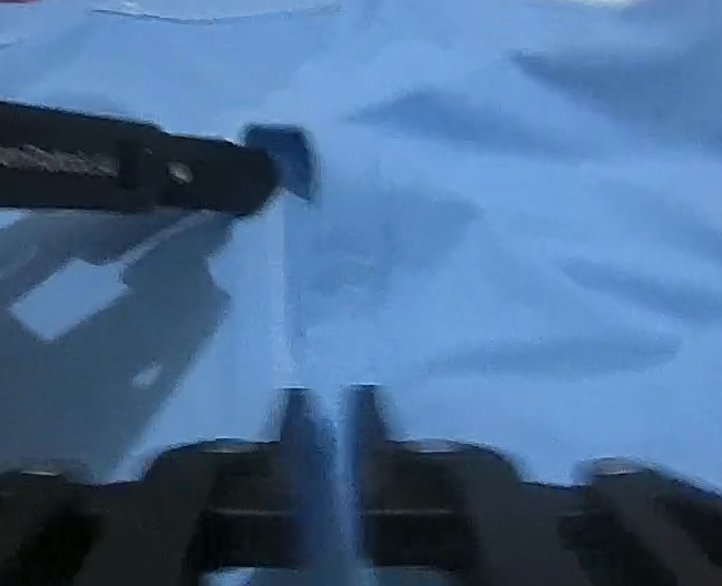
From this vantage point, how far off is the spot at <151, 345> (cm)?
19.3 cm
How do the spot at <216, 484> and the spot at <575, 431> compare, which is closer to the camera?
the spot at <216, 484>
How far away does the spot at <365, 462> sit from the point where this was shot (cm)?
10.3 cm
